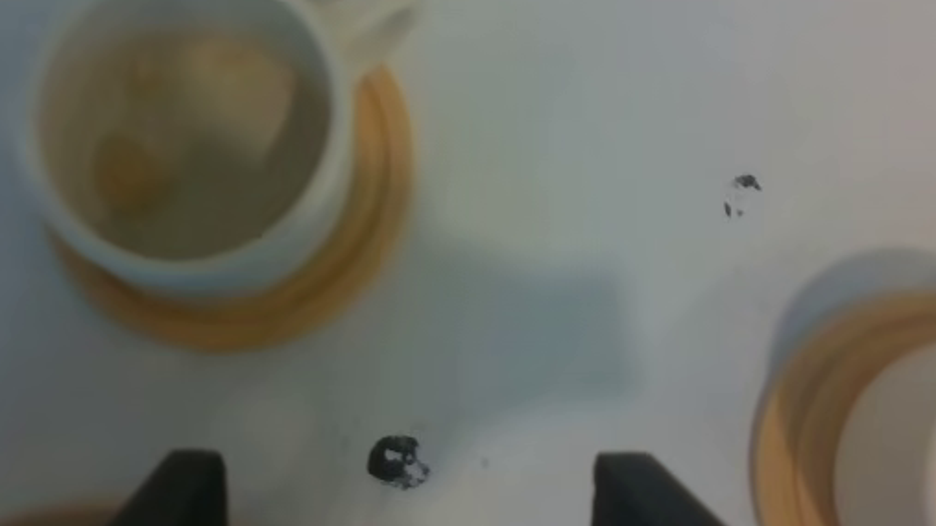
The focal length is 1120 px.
Looking down the gripper's axis, how far ahead of the tips is the orange round coaster @ <372, 191>, in centimeters?
10.0
The orange round coaster @ <372, 191> sideways from the fingers: how far, in centimeters? Count right as positive.
-0.6
